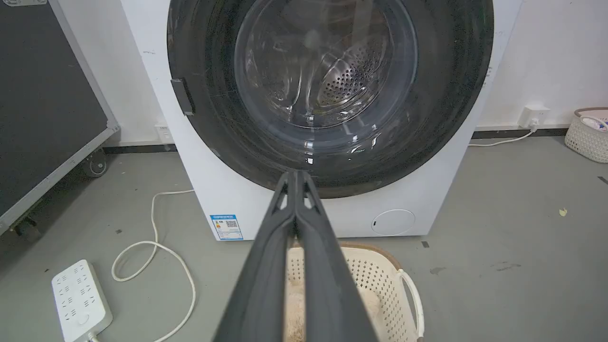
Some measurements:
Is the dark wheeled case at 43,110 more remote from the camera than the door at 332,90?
yes
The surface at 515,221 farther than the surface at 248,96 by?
By about 270 mm.
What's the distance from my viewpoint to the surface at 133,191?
Around 942 mm.
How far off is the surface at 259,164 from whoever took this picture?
I'd estimate 464 mm.
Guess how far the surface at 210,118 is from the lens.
413 mm from the camera.
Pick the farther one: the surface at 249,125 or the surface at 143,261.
The surface at 143,261 is farther.
